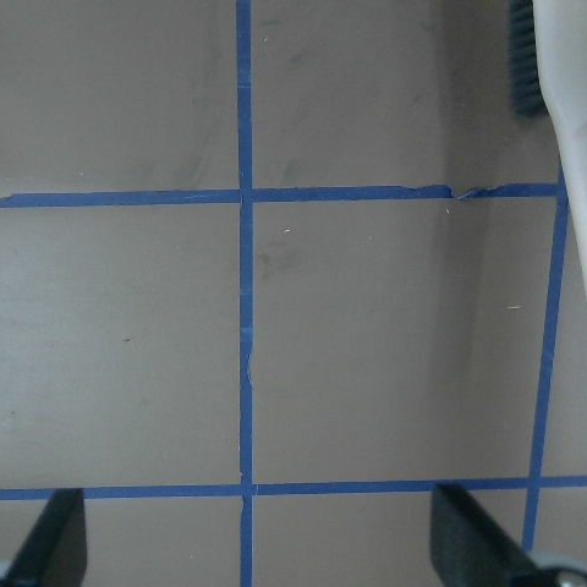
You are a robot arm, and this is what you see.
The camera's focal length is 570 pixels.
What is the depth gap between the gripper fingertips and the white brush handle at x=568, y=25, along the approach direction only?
8.2 in
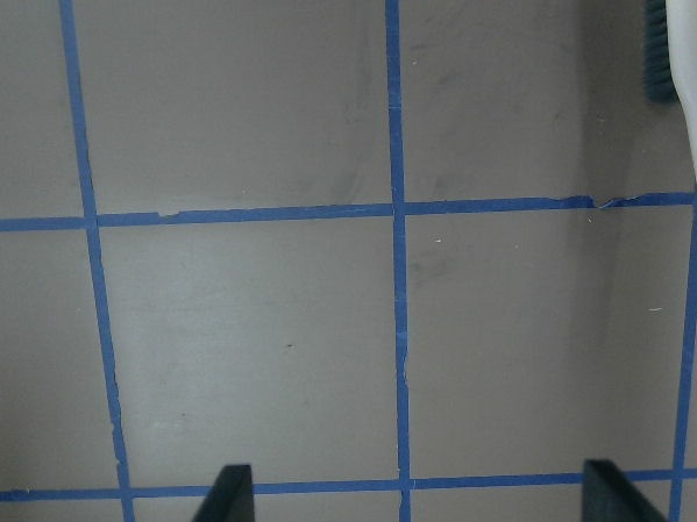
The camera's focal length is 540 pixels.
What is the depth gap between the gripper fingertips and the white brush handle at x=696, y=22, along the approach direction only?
8.2 in
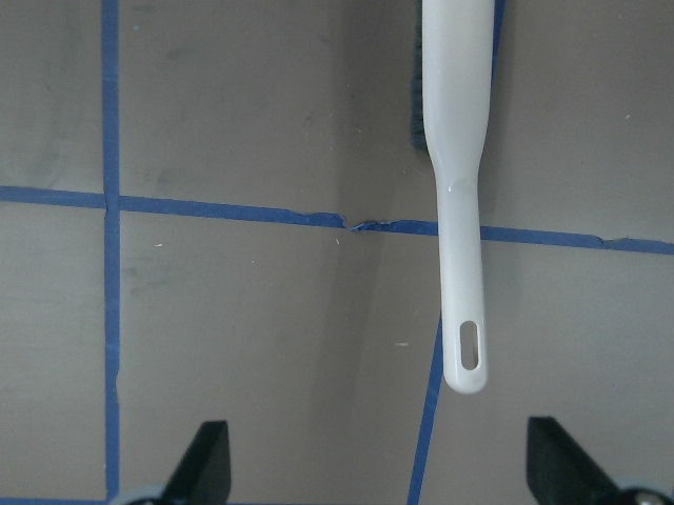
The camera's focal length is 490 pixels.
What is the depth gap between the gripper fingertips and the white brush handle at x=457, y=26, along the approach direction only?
4.5 in
